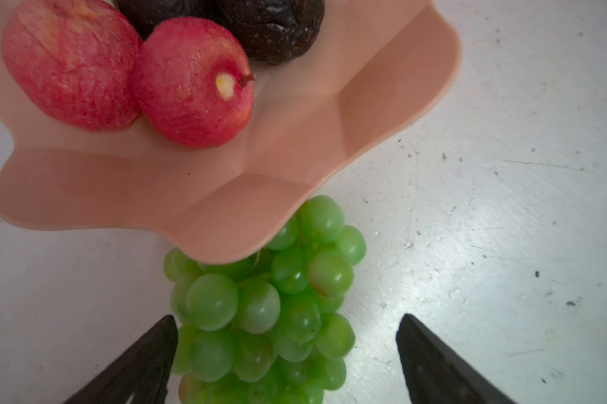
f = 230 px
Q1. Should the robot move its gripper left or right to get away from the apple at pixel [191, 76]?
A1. right

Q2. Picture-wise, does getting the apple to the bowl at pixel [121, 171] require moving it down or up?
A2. down

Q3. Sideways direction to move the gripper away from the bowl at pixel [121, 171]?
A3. right

